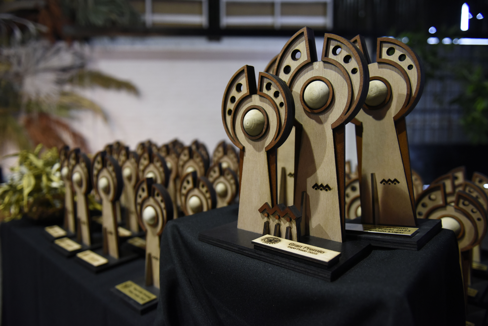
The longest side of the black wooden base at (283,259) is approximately 22.6 centimetres.
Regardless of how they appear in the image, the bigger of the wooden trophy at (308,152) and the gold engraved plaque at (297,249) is the wooden trophy.
